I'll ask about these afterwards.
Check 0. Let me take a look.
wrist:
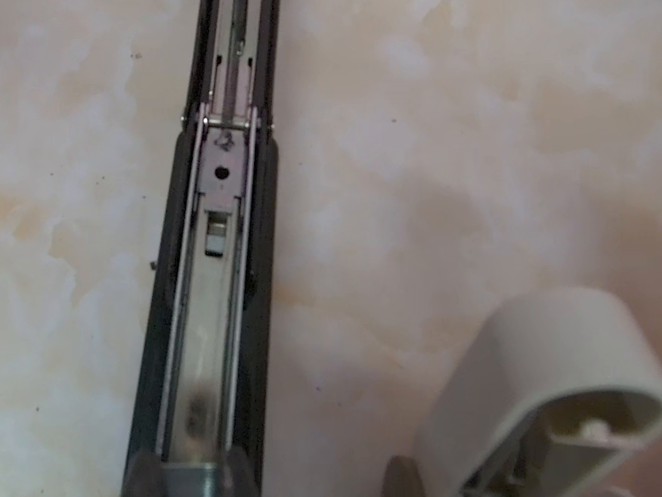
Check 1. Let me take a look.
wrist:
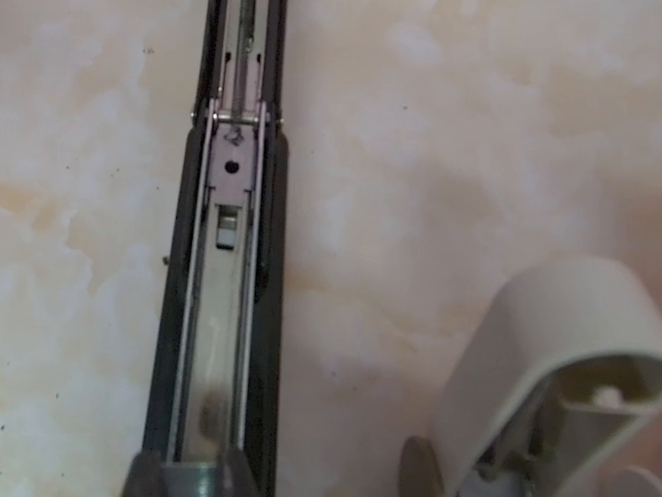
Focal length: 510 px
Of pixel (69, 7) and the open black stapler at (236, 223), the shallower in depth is the open black stapler at (236, 223).
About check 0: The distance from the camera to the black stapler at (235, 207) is 0.125 m.
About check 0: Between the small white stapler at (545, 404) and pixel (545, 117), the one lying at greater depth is pixel (545, 117).
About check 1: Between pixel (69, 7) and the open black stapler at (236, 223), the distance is 0.107 m.
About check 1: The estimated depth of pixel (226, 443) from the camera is 0.139 m.
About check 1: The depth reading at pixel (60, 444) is 0.132 m.
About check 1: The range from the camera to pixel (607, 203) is 0.174 m.
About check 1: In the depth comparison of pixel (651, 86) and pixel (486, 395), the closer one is pixel (486, 395).
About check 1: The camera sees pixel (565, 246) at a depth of 0.169 m.
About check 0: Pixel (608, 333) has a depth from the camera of 0.089 m.
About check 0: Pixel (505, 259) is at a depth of 0.166 m.
